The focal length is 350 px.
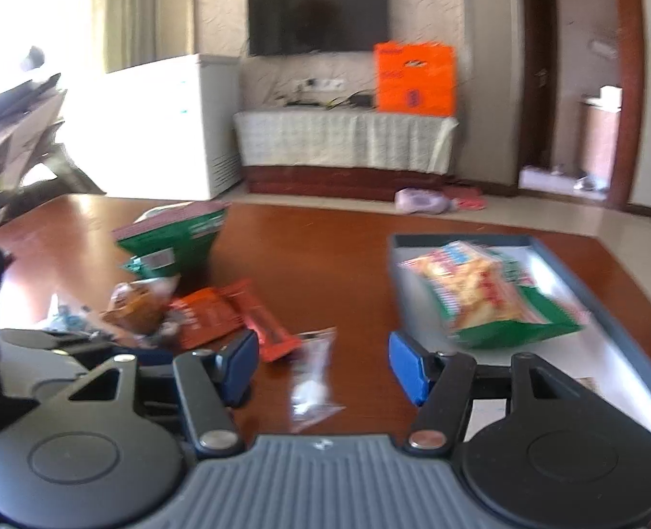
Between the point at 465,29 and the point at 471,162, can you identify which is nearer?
the point at 465,29

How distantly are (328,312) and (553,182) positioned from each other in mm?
3030

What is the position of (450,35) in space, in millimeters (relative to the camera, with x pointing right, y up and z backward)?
(778, 1417, -1782)

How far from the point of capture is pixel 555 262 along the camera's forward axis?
0.316 meters

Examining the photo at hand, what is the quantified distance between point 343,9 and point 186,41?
3.884 feet

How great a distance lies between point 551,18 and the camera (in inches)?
90.48

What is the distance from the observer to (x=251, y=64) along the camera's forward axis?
213.6 centimetres

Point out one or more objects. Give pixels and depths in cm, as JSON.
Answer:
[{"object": "cloth-covered cabinet", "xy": [345, 142], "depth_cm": 186.8}]

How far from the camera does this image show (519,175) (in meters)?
2.070

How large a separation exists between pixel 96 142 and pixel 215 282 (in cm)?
231.8

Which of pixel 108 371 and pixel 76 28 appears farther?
pixel 76 28

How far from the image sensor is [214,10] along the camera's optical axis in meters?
1.977

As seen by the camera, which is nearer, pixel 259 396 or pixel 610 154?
pixel 259 396

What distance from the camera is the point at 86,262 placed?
0.426m

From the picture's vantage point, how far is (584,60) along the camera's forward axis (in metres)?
2.395

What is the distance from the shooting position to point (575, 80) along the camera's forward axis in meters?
2.542

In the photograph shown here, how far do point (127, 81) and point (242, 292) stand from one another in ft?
6.877

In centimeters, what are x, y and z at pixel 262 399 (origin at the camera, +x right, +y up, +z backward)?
(-4.4, -9.6, -23.7)
